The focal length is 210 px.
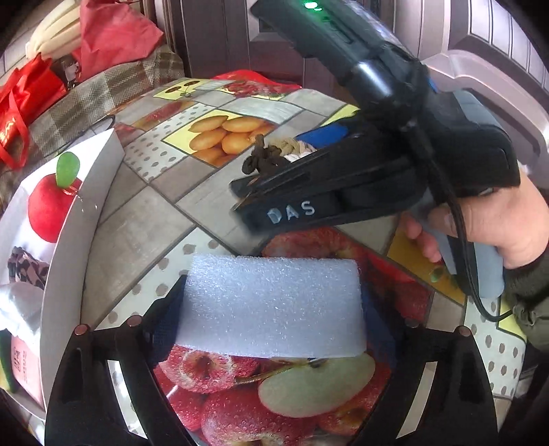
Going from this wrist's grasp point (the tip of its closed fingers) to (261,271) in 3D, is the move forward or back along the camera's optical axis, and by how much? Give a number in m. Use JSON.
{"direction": "back", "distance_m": 0.027}

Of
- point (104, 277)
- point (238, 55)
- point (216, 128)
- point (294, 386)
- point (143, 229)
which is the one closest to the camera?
point (294, 386)

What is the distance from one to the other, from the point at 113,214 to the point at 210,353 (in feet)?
0.506

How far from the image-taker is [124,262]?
5.09 inches

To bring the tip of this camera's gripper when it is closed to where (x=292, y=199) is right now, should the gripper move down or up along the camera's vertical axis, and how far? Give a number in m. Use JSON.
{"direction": "up", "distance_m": 0.045}

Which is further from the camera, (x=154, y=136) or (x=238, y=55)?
(x=238, y=55)

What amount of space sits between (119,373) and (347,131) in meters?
0.230

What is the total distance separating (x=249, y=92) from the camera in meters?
0.310

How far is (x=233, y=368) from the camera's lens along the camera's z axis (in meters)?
0.089

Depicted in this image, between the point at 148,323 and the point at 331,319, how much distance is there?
81 mm

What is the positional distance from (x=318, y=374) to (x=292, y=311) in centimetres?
4.0

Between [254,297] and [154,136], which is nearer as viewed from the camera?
[254,297]

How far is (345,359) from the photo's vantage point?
90 mm

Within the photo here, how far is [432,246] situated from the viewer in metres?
0.101

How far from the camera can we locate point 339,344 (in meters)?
0.082

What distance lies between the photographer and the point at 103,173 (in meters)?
0.163

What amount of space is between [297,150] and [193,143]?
0.430ft

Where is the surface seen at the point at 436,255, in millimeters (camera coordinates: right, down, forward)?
(105, 20, 103)

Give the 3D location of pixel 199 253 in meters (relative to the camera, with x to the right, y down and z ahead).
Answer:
(-0.048, 0.019, 0.135)

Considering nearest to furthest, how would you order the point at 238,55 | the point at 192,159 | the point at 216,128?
the point at 192,159 < the point at 216,128 < the point at 238,55

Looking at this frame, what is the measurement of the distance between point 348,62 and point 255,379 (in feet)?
0.459

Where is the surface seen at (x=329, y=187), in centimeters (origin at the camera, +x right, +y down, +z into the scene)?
(2.1, -1.3, 7.3)

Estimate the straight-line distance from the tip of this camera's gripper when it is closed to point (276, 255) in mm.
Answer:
16

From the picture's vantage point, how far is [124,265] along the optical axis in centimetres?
12.8

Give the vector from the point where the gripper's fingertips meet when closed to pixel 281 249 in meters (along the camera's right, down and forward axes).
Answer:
(0.007, -0.019, 0.004)

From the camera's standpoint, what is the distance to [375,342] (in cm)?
7.3
